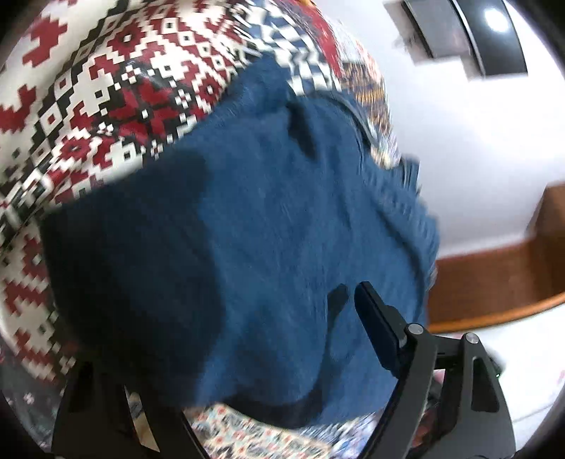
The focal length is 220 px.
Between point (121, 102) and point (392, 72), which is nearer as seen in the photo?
point (121, 102)

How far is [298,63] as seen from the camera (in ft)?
0.51

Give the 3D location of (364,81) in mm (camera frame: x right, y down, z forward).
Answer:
(180, -324, 377)

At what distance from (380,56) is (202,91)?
133.9 cm

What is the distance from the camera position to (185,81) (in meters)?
0.09

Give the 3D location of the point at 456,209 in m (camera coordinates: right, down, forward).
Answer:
(1.533, -0.164, 1.472)

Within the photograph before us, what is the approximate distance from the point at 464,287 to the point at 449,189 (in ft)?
3.29

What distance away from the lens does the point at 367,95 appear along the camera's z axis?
37.1 centimetres

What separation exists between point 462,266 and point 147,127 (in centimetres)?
254.7

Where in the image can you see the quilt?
(88,88)

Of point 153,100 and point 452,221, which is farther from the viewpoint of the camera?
point 452,221

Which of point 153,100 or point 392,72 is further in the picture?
point 392,72

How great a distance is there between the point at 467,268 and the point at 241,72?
8.186ft

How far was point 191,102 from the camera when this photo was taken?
0.10m

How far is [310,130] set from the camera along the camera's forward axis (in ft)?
0.37

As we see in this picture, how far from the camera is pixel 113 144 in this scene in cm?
7.4

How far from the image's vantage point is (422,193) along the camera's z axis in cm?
151.2

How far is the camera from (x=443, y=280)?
1717mm
